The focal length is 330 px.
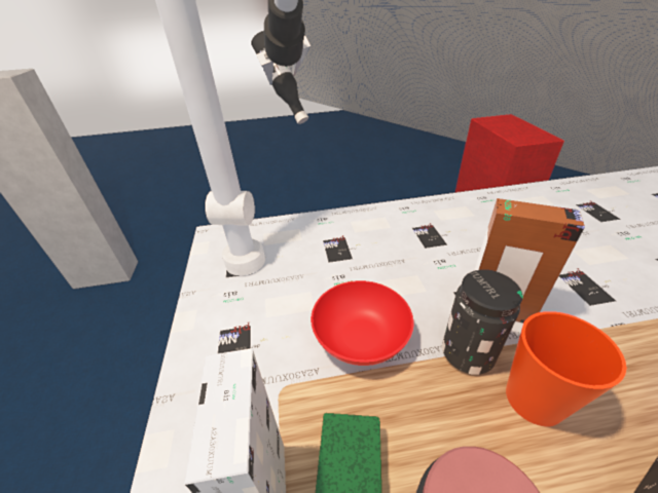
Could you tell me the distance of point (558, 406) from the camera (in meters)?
0.32

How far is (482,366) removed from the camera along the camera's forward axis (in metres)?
0.40

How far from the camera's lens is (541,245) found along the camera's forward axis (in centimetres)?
39.3

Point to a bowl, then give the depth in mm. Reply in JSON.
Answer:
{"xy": [362, 323], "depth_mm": 478}

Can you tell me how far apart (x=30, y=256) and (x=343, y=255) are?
2.56 metres

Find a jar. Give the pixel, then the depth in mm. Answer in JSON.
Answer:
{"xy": [481, 320], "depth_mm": 349}

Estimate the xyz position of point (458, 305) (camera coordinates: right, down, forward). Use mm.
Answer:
(145, 66, 371)

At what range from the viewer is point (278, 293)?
541 millimetres

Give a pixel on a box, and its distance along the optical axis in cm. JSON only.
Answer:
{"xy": [529, 248], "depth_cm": 40.0}

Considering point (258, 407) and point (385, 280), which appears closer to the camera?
point (258, 407)

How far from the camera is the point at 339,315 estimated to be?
1.589 feet

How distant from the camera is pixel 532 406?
0.35m

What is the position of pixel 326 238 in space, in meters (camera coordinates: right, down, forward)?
(-0.005, -0.015, 0.650)

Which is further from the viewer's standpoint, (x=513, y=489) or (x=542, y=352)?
(x=542, y=352)

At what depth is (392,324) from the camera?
1.526 feet

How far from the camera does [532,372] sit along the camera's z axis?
12.66 inches

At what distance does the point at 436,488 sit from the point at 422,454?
160 mm

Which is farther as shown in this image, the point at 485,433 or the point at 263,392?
the point at 485,433

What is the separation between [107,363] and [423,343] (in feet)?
5.34

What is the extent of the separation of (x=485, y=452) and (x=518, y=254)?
265 millimetres
